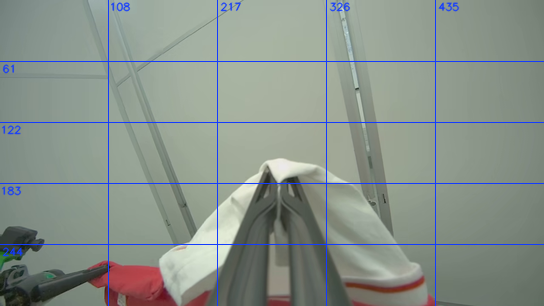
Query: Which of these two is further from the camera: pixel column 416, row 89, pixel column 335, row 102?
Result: My answer is pixel column 335, row 102.
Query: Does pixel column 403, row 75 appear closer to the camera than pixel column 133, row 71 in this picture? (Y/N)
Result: Y
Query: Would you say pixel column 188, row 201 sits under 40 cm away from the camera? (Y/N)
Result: N
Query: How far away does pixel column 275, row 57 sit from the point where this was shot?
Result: Close to 61.0 cm.
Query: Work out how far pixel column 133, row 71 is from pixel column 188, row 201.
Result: Somewhere around 61.4 cm.
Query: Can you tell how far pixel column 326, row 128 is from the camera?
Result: The camera is 60.1 cm from pixel column 326, row 128.
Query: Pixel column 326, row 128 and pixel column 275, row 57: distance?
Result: That's roughly 25.5 cm.
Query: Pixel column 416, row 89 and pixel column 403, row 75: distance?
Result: Roughly 4.4 cm.
